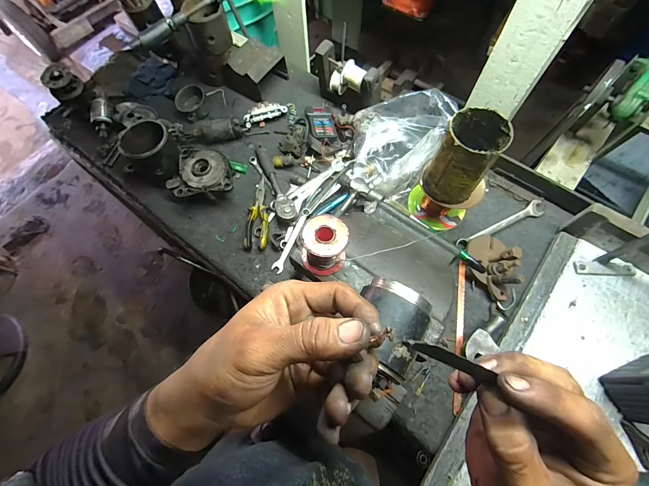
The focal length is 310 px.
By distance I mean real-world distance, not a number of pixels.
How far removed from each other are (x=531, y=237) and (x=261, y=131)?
2.302ft

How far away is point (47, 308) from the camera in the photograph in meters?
1.578

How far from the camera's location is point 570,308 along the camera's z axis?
0.593 m

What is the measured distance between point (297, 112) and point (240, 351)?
0.780m

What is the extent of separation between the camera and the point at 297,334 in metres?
0.177

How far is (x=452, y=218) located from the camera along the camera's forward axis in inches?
21.19

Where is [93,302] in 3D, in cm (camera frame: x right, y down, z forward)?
(-115.2, 29.8, 155.0)

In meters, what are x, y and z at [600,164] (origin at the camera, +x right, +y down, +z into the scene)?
(1.085, -0.309, 1.225)

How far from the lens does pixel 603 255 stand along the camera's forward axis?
0.612m

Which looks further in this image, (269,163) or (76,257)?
(76,257)

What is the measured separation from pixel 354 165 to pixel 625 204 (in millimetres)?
1237

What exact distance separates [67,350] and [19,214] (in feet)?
3.074

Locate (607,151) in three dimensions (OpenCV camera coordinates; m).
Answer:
(1.177, -0.379, 1.292)

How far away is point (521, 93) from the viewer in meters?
0.701

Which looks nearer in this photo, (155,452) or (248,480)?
(155,452)

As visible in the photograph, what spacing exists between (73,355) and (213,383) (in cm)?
173.0

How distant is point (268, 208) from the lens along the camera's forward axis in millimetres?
721

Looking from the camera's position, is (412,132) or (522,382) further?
(412,132)

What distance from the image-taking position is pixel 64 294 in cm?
160.9

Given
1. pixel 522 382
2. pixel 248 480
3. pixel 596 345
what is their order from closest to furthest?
pixel 522 382
pixel 248 480
pixel 596 345

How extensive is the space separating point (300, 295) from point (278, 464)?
0.908 ft

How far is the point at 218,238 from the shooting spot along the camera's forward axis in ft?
2.343

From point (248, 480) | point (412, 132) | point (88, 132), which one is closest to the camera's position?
point (248, 480)
